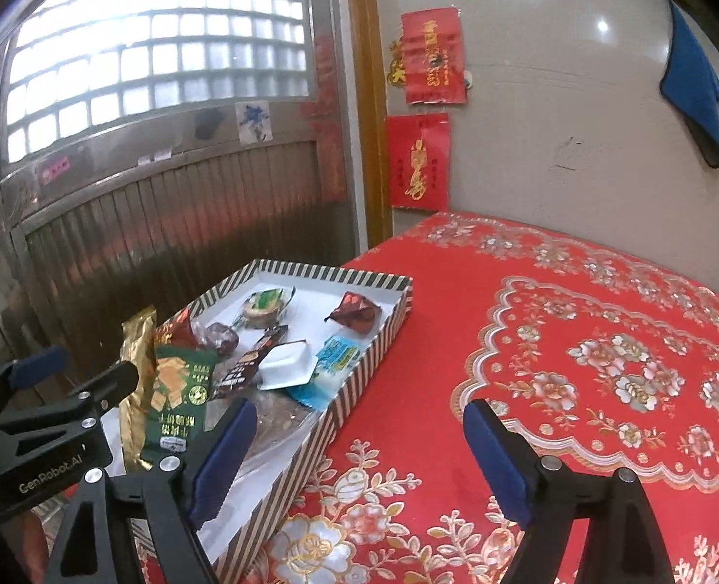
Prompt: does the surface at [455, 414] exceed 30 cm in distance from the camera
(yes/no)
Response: no

